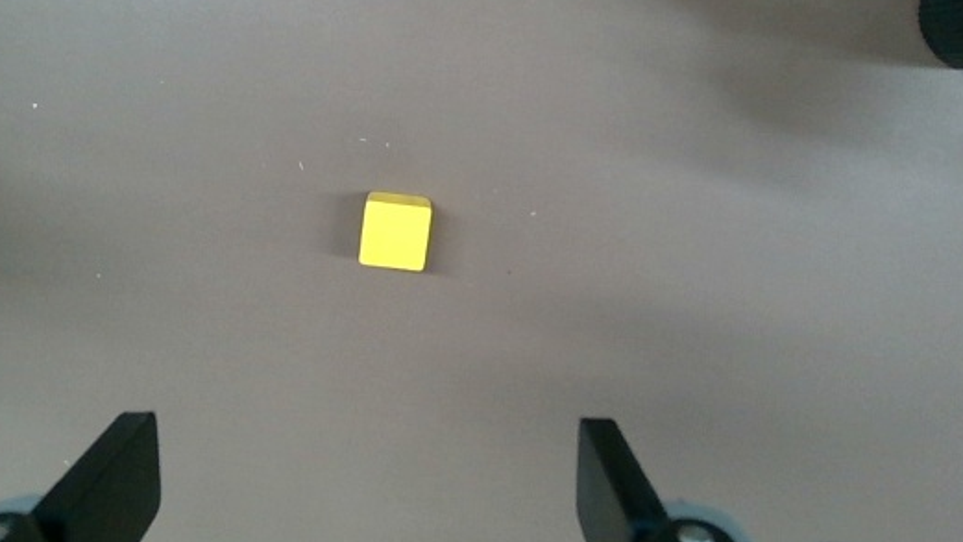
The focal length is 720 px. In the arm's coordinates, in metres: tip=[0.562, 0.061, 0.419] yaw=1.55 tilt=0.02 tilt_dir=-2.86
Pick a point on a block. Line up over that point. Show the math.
Block: pixel (396, 232)
Going straight down, the gripper lands at: (406, 206)
Offset right in the image: about -0.008 m
Offset up in the image: about -0.019 m
Image right, in the arm's axes = (cos(yaw), sin(yaw)) = (cos(1.55), sin(1.55)) = (0.021, 1.000)
Image up, in the arm's axes = (-sin(yaw), cos(yaw)) = (-1.000, 0.021)
Move = offset right * image right + offset up * image up = -0.008 * (0.021, 1.000) + (-0.019) * (-1.000, 0.021) = (0.019, -0.008) m
Target = tip + move = (0.562, 0.061) + (0.019, -0.008) = (0.581, 0.053) m
Length of the move = sqrt(0.019^2 + (-0.008)^2) = 0.021 m
Lined up before moving (within 0.02 m)? 0.021 >= 0.02, so no
